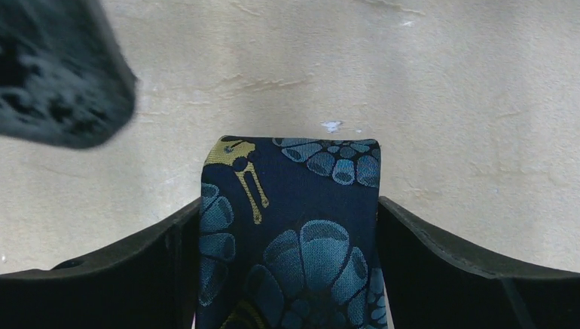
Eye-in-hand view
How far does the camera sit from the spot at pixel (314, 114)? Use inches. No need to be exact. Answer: 6 inches
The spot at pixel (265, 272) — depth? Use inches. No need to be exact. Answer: 4 inches
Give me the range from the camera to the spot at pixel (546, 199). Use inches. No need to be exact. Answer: 6 inches
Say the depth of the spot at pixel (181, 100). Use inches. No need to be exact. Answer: 6 inches
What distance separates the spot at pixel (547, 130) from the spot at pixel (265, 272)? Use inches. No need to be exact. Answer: 6 inches
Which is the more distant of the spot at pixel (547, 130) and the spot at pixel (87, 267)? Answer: The spot at pixel (547, 130)
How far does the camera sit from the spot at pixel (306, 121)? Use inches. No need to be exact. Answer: 6 inches
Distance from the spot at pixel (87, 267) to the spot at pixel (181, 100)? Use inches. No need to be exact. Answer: 4 inches
